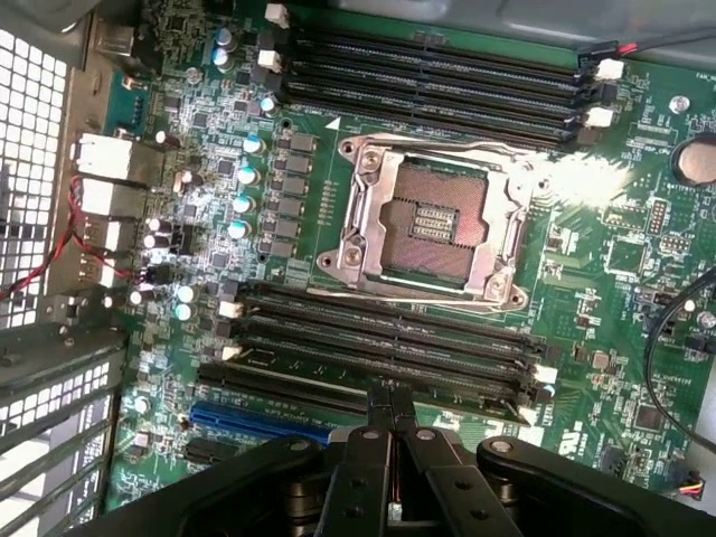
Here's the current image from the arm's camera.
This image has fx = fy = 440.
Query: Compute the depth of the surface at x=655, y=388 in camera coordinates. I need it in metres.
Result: 0.207 meters
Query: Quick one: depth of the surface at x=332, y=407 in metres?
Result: 0.213 meters
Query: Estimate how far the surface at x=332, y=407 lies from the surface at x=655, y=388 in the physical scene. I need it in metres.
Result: 0.154 meters
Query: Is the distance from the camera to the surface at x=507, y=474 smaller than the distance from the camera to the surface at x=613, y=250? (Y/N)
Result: Y
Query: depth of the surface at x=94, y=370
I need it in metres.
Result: 0.205 meters
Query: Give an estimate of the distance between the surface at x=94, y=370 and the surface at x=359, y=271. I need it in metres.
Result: 0.133 meters
